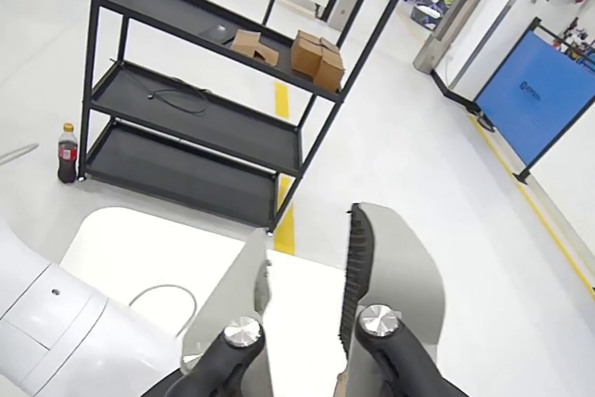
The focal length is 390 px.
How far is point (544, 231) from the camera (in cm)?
281.4
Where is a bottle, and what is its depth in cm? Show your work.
Position in the image: (67, 153)
Edge pixels: (67, 123), (67, 183)
Size in the image = 183 − 123 = 60 px
True size ≈ 19.3 cm
Depth = focal length × true size / size in the image = 390 × 19.3 / 60 = 125.5 cm
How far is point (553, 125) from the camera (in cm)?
318.6
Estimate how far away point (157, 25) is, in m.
1.078
